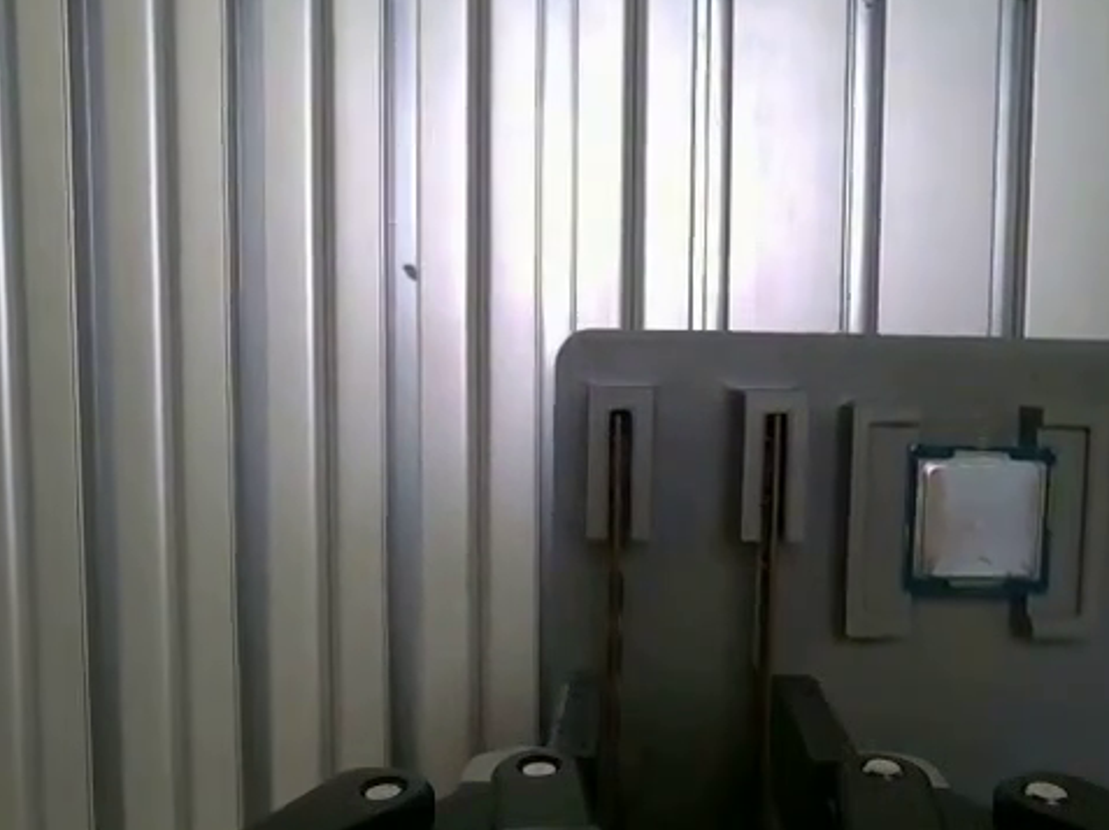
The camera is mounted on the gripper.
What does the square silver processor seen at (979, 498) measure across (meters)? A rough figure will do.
0.03 m
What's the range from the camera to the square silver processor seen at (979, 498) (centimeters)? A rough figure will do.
22 cm
